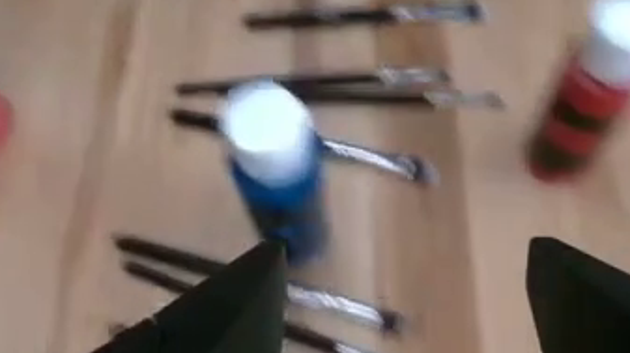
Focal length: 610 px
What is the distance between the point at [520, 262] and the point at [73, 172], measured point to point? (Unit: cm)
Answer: 21.9
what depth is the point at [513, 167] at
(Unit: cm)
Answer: 29.0
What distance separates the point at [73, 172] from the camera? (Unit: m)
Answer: 0.307
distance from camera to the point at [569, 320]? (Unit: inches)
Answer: 3.4
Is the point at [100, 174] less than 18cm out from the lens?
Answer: no
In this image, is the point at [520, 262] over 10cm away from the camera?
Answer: yes
